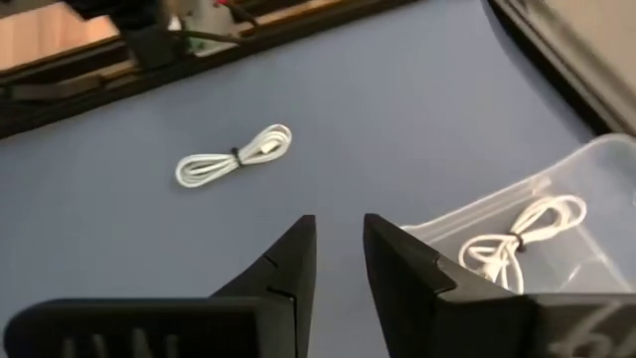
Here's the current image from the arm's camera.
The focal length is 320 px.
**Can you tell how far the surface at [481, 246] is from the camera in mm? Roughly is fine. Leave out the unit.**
253

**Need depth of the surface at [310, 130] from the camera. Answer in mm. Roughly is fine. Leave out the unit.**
309

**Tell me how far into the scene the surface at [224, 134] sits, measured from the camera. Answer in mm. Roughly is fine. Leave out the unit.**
310

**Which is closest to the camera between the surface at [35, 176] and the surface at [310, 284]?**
surface at [310, 284]

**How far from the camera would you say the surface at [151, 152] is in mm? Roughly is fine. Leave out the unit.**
306

